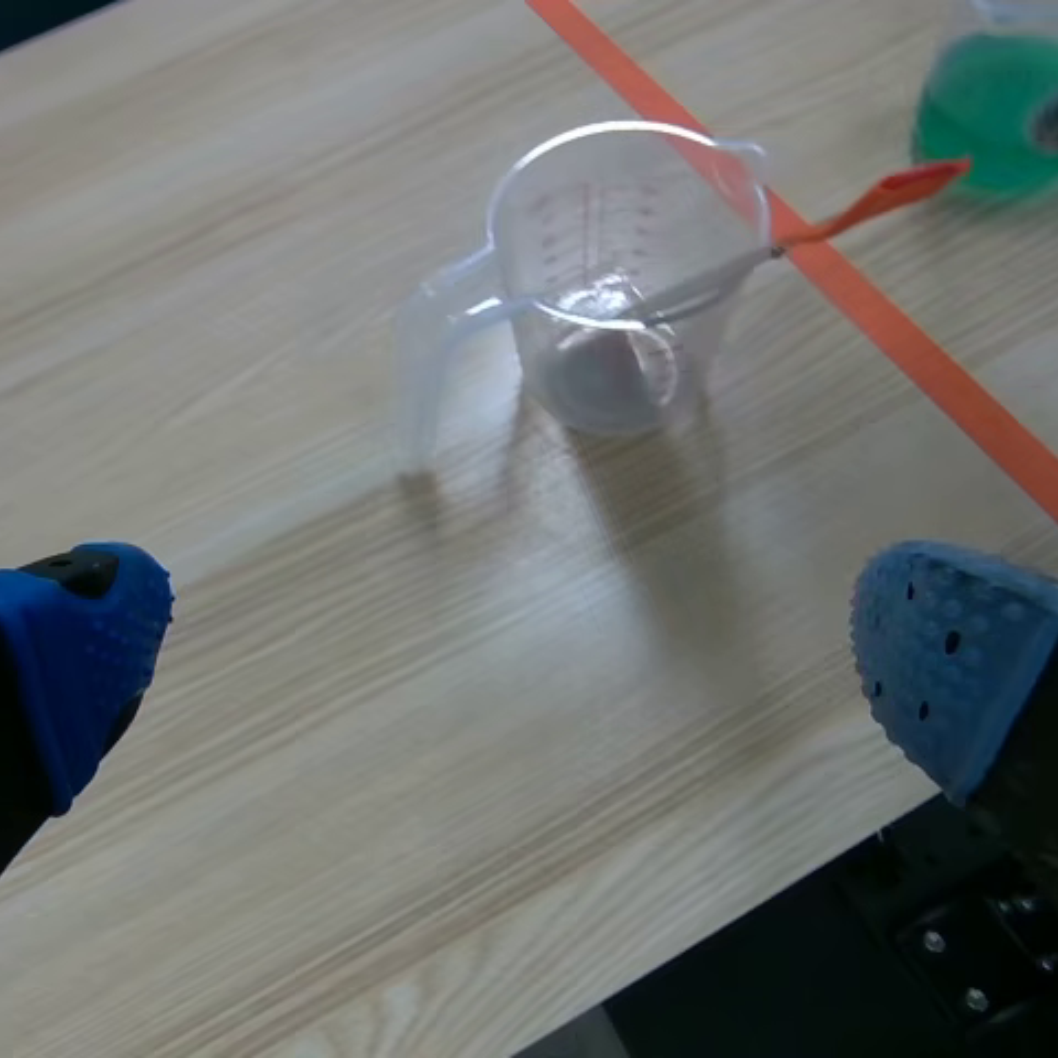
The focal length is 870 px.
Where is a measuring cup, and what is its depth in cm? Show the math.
Location: (616, 210)
Edge pixels: (554, 137), (605, 433)
Size in the image = √((605 − 554)² + (433 − 137)²) = 300 px
True size ≈ 11.0 cm
Depth = focal length × true size ÷ size in the image = 870 × 11.0 ÷ 300 = 31.9 cm
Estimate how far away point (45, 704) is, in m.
0.089
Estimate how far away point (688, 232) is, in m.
0.328
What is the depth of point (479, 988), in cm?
27.2
